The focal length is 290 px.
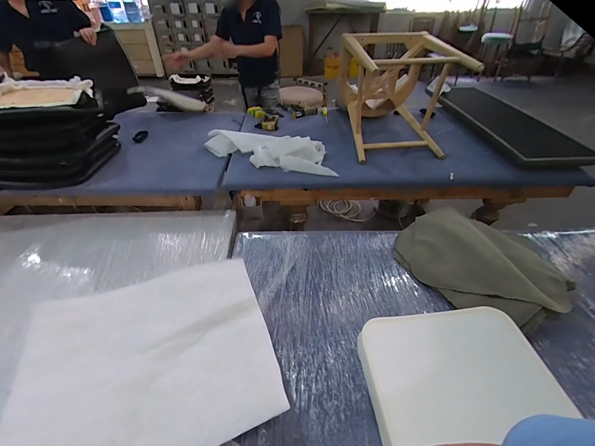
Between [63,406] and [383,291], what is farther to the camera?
[383,291]

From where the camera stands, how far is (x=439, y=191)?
142.0cm

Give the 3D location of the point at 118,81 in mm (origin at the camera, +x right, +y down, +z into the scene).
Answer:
(-1181, -937, 1936)

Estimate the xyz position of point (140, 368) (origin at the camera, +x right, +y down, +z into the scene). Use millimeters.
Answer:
(-382, 353, 710)

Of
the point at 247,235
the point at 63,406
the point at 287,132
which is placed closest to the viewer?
the point at 63,406

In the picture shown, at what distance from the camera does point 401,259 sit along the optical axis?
1.113m

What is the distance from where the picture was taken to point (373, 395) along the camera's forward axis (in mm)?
719

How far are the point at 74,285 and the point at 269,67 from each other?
184.4cm

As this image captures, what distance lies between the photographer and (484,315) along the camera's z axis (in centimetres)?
83.6

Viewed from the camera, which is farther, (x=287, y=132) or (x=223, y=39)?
(x=223, y=39)

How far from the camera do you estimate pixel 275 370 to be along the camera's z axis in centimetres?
68.7

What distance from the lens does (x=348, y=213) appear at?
2412 mm

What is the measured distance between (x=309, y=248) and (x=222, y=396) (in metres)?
0.633

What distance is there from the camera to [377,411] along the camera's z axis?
70.1 cm

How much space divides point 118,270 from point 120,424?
0.618 metres

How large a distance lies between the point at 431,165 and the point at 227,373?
1.297 m

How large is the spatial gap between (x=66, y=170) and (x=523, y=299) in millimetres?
1827

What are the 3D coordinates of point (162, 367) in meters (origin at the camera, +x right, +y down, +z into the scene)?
(-0.328, 0.350, 0.710)

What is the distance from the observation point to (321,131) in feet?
5.766

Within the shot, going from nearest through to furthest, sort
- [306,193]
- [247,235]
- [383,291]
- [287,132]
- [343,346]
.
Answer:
[343,346] < [383,291] < [247,235] < [306,193] < [287,132]

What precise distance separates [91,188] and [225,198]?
1066mm

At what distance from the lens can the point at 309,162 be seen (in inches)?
55.38

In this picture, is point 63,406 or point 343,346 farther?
point 343,346
